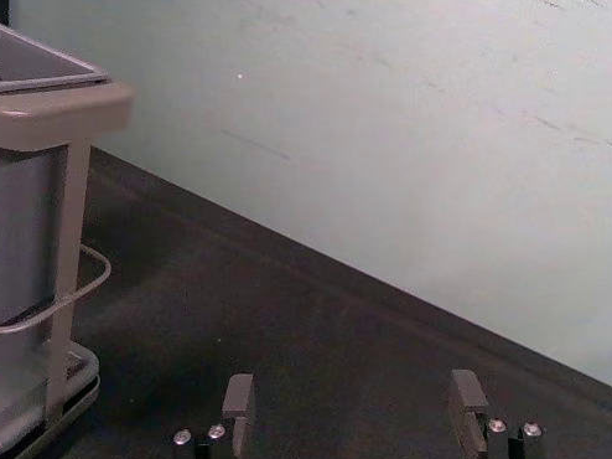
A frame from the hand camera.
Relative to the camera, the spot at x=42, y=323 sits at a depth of 20.4 cm.
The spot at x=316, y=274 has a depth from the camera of 40.7 cm.
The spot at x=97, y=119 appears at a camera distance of 15.7 cm.
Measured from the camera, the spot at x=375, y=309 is 39.0 cm away.
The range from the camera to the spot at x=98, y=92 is 16.1 cm.
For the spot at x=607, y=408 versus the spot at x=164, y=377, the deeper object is the spot at x=607, y=408.
